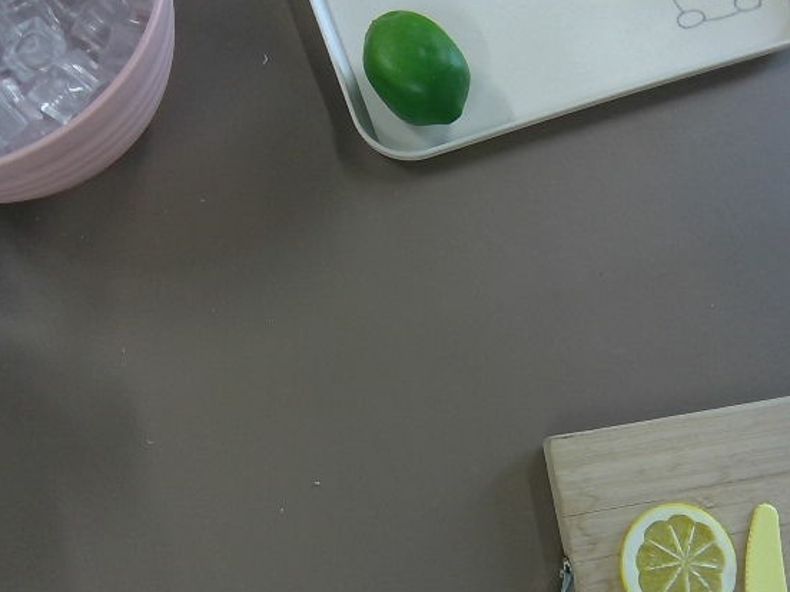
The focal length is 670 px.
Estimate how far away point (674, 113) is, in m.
0.407
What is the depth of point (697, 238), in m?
0.388
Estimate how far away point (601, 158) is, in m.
0.397
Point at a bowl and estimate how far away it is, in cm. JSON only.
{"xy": [67, 156], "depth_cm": 30.2}
